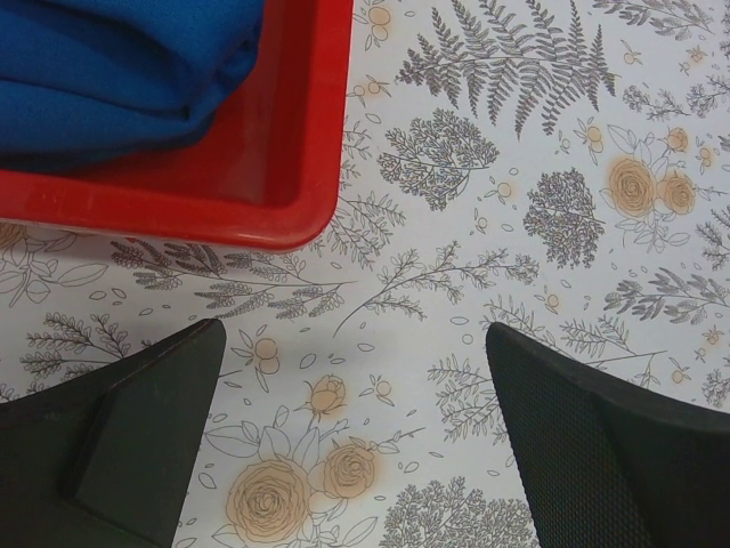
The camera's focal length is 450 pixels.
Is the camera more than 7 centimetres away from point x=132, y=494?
Yes.
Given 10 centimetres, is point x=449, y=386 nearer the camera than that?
No.
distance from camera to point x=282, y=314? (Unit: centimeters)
22.0
